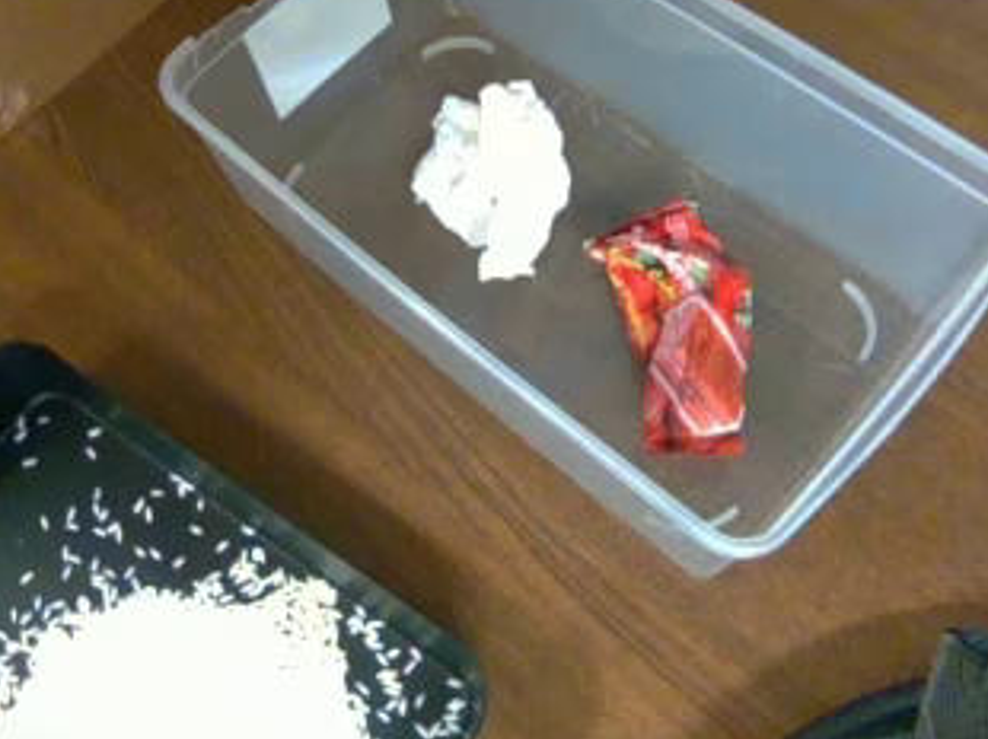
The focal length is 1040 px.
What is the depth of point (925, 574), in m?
0.41
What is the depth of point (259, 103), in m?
0.50
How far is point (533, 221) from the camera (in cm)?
48.3
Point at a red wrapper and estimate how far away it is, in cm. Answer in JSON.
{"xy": [677, 285], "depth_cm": 44.1}
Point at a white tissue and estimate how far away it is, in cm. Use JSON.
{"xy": [495, 173], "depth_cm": 48.4}
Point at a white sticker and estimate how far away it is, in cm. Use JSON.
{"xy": [333, 17], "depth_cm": 50.8}
